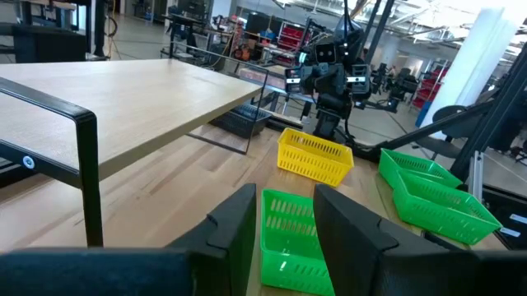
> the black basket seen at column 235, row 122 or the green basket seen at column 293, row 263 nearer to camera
green basket
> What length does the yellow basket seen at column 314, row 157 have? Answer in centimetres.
13.9
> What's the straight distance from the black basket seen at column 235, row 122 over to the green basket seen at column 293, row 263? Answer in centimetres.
44.8
